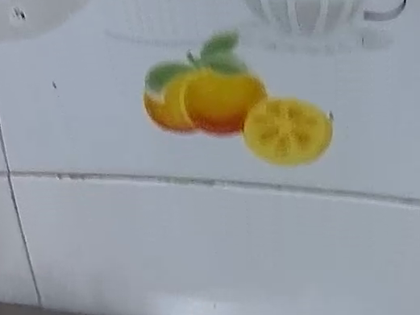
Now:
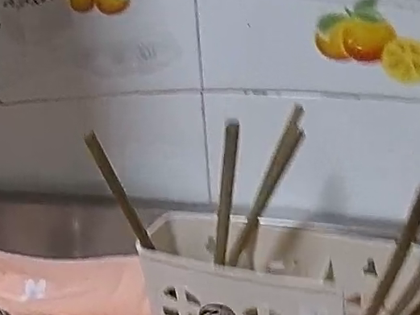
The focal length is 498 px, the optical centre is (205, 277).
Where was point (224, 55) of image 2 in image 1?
[28, 128]
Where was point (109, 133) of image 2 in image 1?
out of view
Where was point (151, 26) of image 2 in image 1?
out of view
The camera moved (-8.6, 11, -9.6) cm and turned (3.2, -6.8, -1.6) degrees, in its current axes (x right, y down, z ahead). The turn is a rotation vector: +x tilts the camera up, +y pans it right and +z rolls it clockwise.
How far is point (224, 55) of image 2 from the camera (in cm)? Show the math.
Match in image 1: (28, 128)
Lens distortion: too large to triangulate
Estimated depth ≈ 38.9 cm
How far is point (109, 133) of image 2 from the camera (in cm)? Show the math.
Match in image 1: out of view, so can't triangulate
Estimated depth ≈ 46.6 cm
